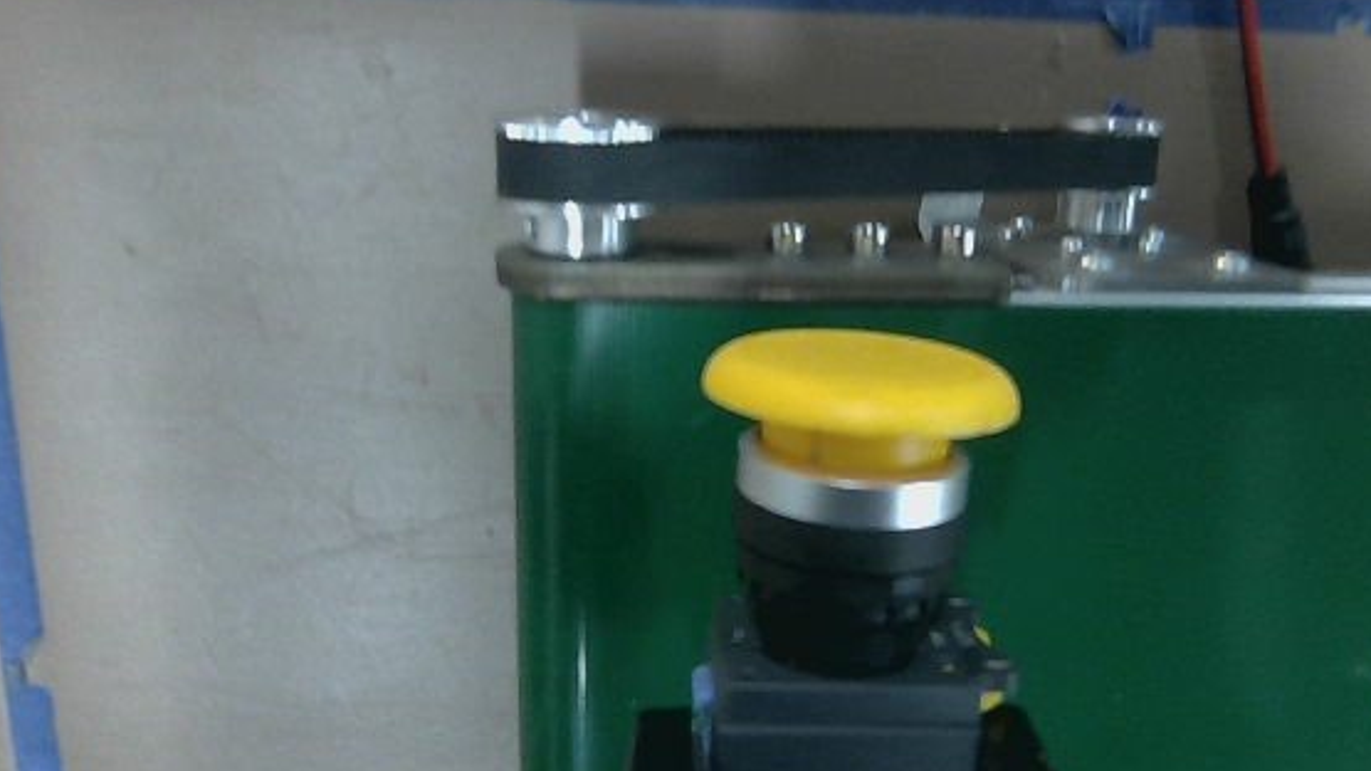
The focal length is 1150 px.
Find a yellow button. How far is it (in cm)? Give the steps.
Position in the image: (843, 399)
Endpoints: (704, 389), (1016, 416)
Size in the image = √((1016 - 704)² + (416 - 389)²) = 313 px
Actual size ≈ 4.0 cm
Depth = focal length · actual size / size in the image = 1150 · 4.0 / 313 = 14.7 cm
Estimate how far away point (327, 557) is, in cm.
25.8
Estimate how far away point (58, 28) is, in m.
0.22
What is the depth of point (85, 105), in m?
0.23
